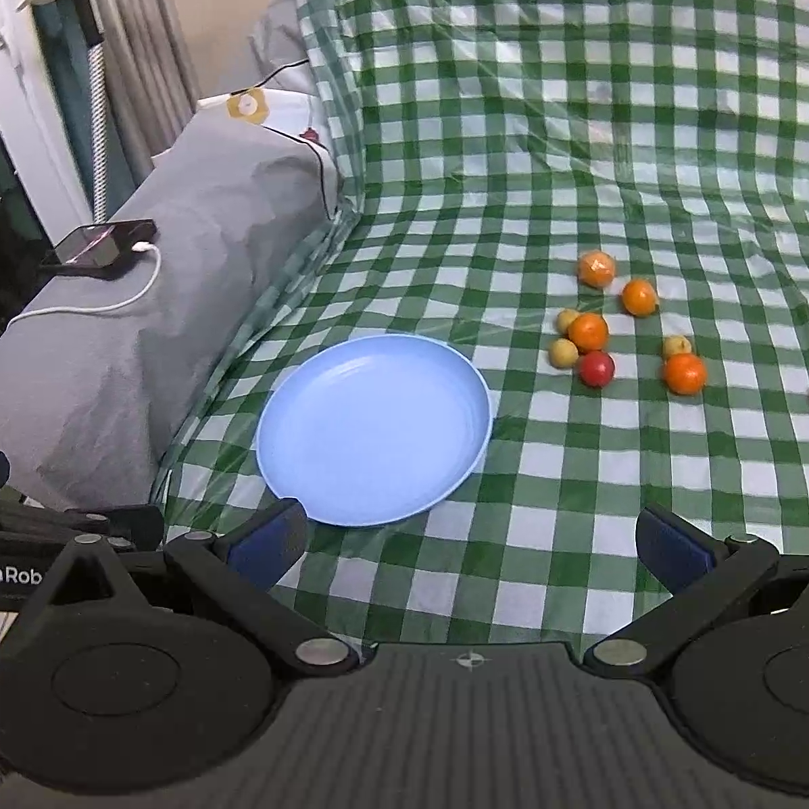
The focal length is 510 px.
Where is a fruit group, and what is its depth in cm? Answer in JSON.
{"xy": [684, 371], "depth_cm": 40.9}
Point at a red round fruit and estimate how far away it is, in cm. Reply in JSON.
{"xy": [595, 368], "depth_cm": 42.9}
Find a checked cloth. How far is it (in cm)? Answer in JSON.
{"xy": [778, 127], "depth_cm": 53.8}
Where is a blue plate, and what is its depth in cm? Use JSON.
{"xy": [376, 426], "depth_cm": 42.0}
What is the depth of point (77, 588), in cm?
6.3
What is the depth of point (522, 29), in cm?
55.2
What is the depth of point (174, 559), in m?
0.075
